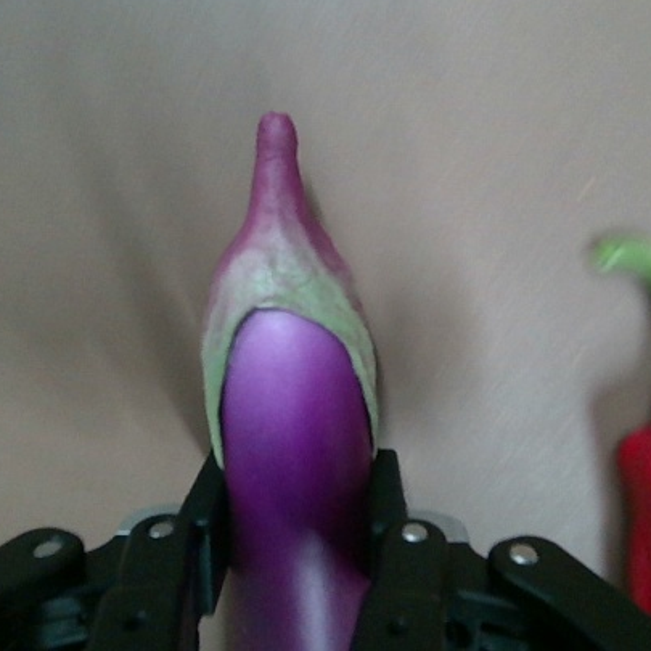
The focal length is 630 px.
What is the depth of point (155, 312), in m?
0.165
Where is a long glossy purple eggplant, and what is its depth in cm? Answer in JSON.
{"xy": [290, 365], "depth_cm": 12.1}
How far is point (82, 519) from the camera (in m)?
0.172
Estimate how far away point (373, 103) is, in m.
0.157
